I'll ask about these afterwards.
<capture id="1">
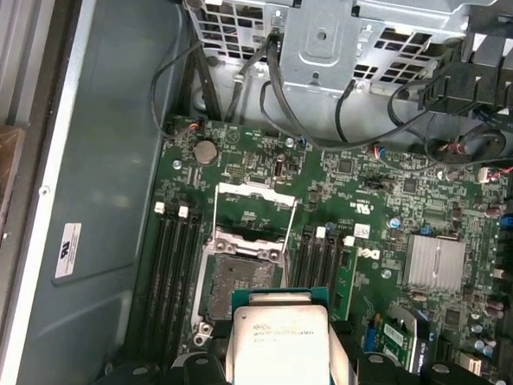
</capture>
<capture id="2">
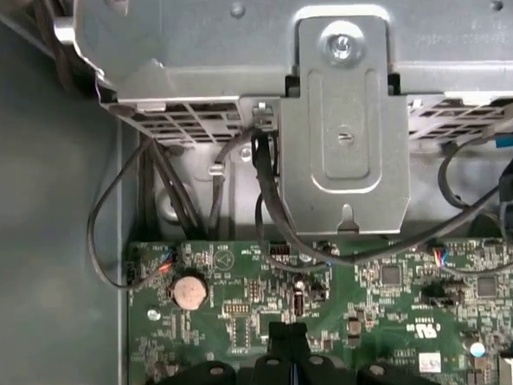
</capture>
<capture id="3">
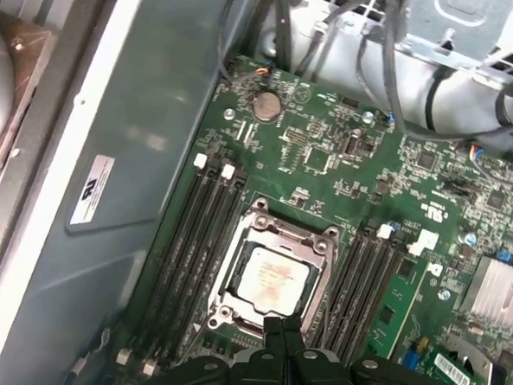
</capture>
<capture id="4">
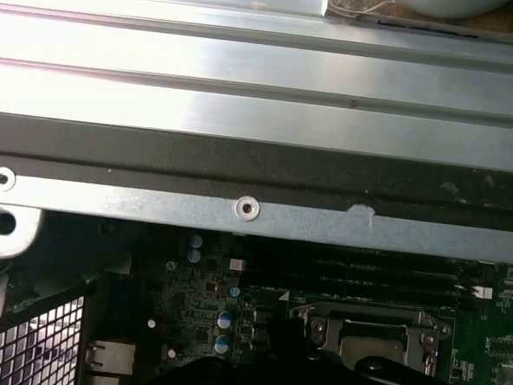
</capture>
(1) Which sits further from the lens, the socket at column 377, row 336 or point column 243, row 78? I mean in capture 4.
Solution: point column 243, row 78
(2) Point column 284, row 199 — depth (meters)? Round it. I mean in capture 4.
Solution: about 0.07m
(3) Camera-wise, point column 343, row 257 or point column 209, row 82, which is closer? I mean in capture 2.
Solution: point column 209, row 82
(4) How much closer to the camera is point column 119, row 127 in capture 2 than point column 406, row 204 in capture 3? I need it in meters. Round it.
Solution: 0.04m
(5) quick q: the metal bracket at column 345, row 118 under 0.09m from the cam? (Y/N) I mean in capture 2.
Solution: N
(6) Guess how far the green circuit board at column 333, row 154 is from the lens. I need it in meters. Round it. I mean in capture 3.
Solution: about 0.25m
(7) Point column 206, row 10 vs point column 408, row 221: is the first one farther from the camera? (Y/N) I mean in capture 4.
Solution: Y
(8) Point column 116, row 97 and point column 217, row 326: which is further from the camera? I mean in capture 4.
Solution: point column 116, row 97
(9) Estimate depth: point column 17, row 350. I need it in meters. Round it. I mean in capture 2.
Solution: about 0.12m
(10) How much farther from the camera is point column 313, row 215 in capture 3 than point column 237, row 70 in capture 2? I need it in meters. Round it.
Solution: 0.12m
